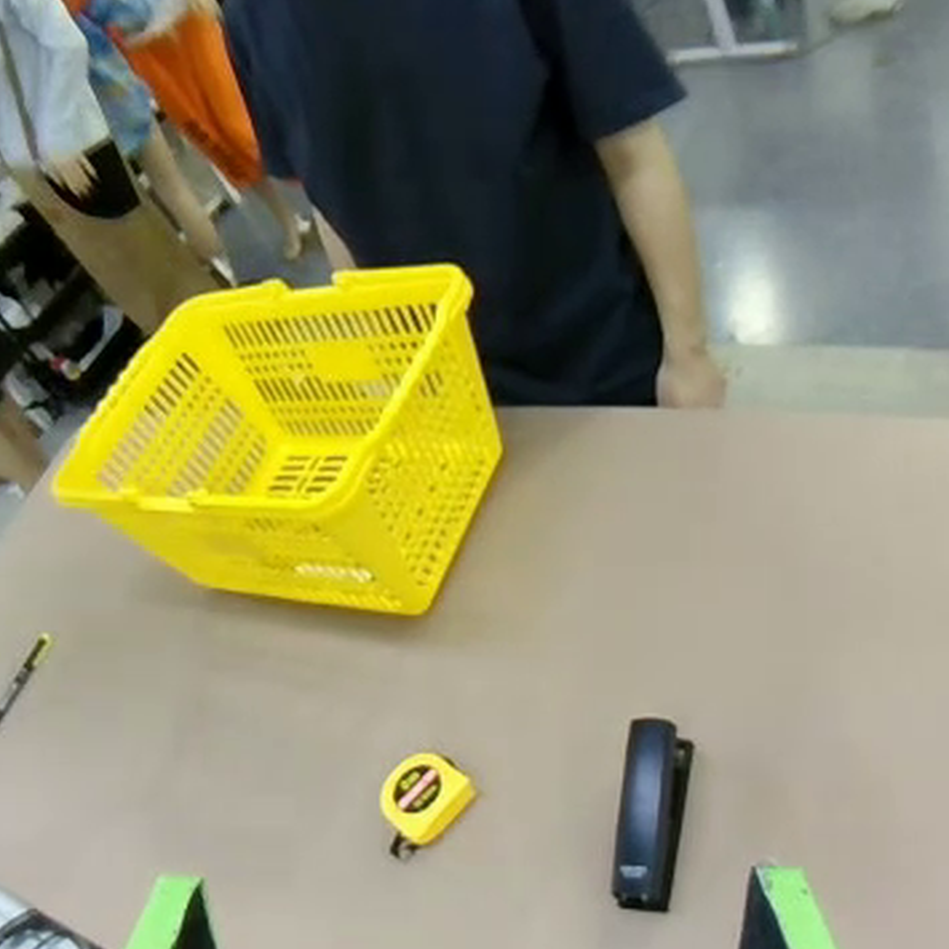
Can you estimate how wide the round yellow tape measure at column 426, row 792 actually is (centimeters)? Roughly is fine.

6 cm

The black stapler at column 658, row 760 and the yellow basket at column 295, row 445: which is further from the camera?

The more distant is the yellow basket.

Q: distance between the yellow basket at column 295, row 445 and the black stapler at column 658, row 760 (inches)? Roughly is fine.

Close to 22 in.

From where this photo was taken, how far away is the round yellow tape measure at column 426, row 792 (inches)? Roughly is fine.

The round yellow tape measure at column 426, row 792 sits about 27 in away.

